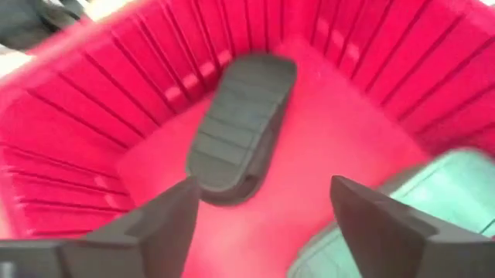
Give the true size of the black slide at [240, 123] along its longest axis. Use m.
about 0.212m
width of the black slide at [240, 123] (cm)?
about 9.6cm
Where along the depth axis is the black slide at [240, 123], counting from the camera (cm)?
about 30.7cm
